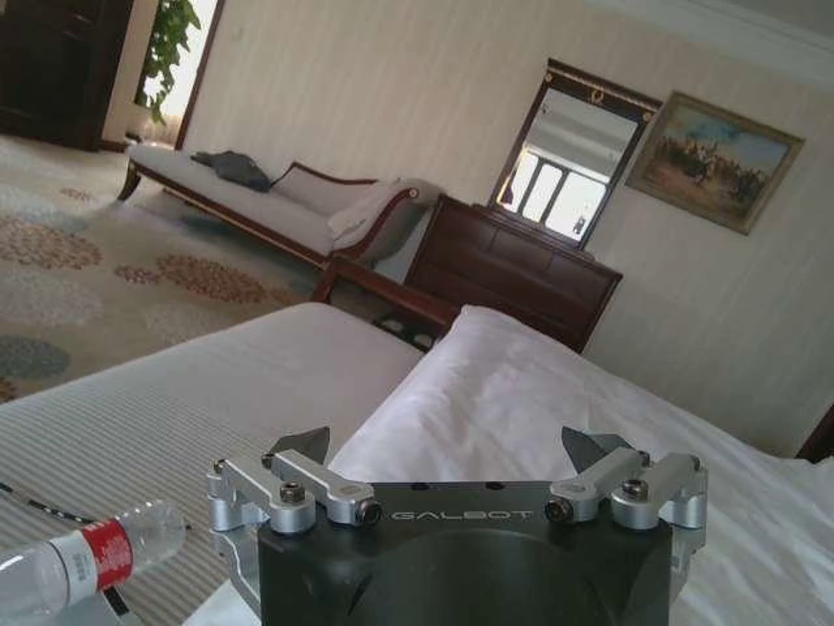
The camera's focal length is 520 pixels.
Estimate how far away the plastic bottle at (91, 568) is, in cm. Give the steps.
Real size ≈ 6.3 cm
Edge pixels: (75, 529), (101, 593)
Size in pixels = √((101 - 75)² + (593 - 529)²) = 69 px
Depth = focal length · real size / size in pixels = 520 · 6.3 / 69 = 47.5 cm
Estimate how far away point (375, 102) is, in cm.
347.2
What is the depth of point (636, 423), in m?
1.149
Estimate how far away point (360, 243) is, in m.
2.916
